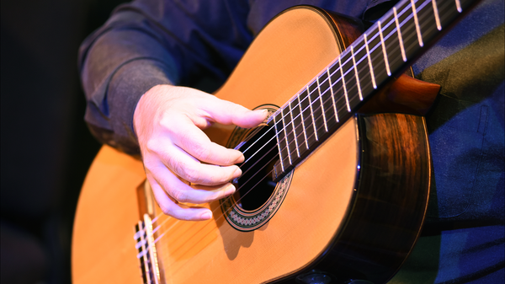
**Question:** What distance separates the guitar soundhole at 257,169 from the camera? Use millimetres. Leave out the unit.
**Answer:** 462

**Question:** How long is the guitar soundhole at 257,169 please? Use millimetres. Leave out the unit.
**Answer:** 84

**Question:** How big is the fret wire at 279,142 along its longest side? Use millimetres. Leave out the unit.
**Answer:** 51

